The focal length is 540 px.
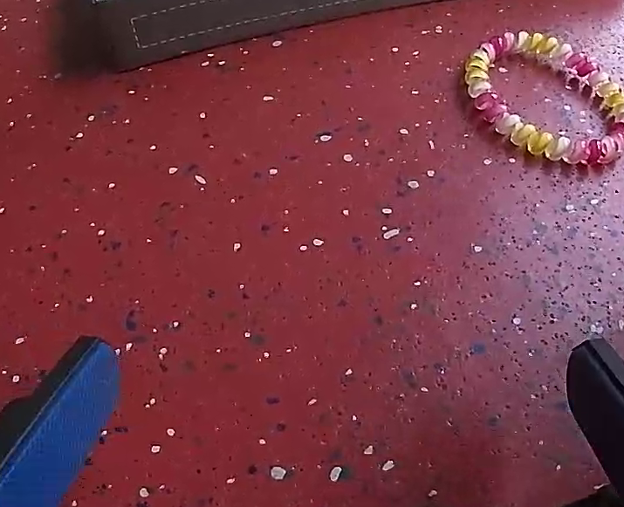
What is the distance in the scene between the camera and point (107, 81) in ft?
0.670

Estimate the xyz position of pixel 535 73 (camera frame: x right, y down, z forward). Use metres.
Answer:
(0.091, -0.072, 0.197)

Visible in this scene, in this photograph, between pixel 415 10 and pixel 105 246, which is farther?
pixel 415 10

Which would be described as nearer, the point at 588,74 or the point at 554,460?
the point at 554,460

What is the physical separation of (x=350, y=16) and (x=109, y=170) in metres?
0.121

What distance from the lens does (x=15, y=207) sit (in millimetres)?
173

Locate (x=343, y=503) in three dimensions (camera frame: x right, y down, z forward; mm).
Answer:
(7, 62, 124)

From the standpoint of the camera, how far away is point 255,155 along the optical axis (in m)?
0.180

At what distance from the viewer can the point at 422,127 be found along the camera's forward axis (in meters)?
0.184

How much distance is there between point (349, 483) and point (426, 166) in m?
0.103

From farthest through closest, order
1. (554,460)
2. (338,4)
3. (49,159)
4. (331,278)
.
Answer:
1. (338,4)
2. (49,159)
3. (331,278)
4. (554,460)

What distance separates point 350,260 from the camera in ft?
0.520

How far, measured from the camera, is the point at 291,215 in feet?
0.550

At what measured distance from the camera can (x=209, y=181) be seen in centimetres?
17.5

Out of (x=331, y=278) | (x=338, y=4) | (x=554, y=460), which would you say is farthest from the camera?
(x=338, y=4)

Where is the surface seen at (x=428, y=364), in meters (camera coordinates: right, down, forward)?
(0.031, 0.030, 0.141)

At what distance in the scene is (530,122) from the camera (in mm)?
184

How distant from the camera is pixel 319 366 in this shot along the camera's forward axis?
0.143 m

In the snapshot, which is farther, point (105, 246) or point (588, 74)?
point (588, 74)

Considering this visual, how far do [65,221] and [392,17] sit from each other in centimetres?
15.8

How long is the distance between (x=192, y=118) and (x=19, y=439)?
0.457ft

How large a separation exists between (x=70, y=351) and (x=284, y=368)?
0.190 feet

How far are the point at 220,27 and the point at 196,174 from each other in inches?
2.70
